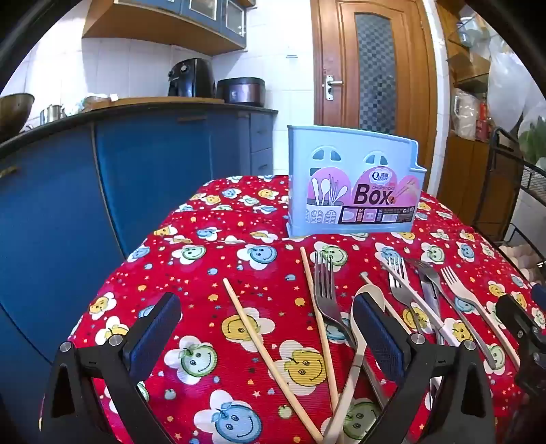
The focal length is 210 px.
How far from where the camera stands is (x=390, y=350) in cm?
6.4

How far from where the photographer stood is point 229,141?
34.77 inches

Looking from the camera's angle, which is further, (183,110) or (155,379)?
(183,110)

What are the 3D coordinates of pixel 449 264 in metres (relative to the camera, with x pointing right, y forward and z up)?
(0.227, 0.192, -0.038)

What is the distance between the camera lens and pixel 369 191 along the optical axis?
0.728ft

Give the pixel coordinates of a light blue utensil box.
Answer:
(353, 188)

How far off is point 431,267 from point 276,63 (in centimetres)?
153.9

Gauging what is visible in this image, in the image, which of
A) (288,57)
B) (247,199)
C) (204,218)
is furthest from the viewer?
(288,57)

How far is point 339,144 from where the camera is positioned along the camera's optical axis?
0.655 feet

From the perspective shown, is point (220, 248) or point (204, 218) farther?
point (204, 218)

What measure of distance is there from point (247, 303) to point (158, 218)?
53.5 cm

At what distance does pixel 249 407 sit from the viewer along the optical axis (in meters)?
0.09

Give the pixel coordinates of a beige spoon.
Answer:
(358, 338)

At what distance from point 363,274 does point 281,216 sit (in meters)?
0.17

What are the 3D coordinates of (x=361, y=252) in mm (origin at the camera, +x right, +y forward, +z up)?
(100, 212, -19)

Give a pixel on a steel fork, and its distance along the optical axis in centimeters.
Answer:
(326, 293), 16.7 centimeters

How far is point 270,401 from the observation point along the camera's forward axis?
0.10 m

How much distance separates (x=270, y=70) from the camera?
45.39 inches

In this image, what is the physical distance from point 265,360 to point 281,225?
8.17 inches

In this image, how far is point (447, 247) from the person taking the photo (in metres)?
0.21
